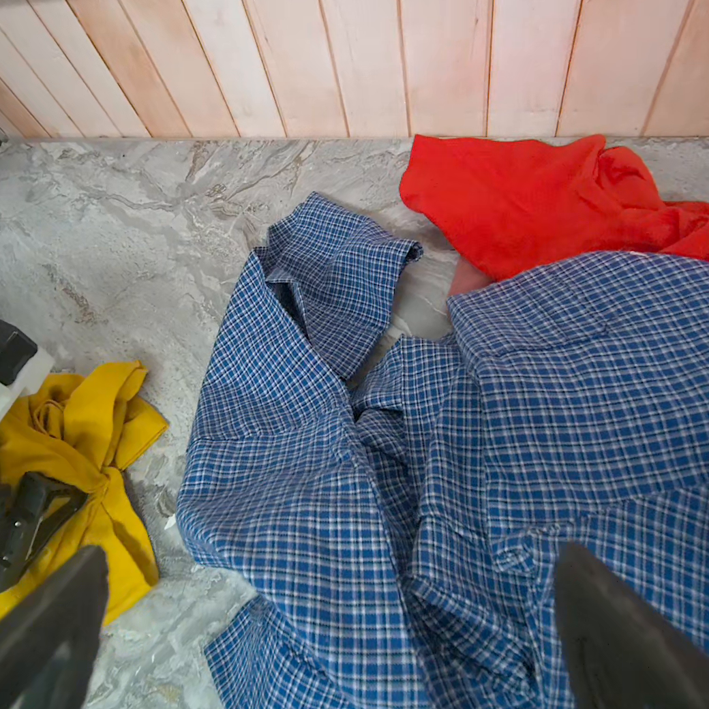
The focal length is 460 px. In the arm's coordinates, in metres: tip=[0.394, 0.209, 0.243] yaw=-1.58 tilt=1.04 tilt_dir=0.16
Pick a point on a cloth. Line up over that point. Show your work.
Cloth: at (81, 424)
Going straight down, the gripper lands at: (394, 587)
Gap right in the picture: about -0.253 m
Gap up in the picture: about 0.112 m
Picture right, in the arm's axes = (cos(yaw), sin(yaw)) = (cos(-1.58), sin(-1.58)) = (-0.009, -1.000)
Picture up, in the arm's axes = (-sin(yaw), cos(yaw)) = (1.000, -0.009)
Move = gap right * picture right + gap up * picture up = -0.253 * (-0.009, -1.000) + 0.112 * (1.000, -0.009) = (0.114, 0.252) m
New position = tip + move = (0.394, 0.209) + (0.114, 0.252) = (0.508, 0.461) m
Length of the move = sqrt(0.114^2 + 0.252^2) = 0.277 m
Lined up already (within 0.02 m)? 0.277 >= 0.02, so no
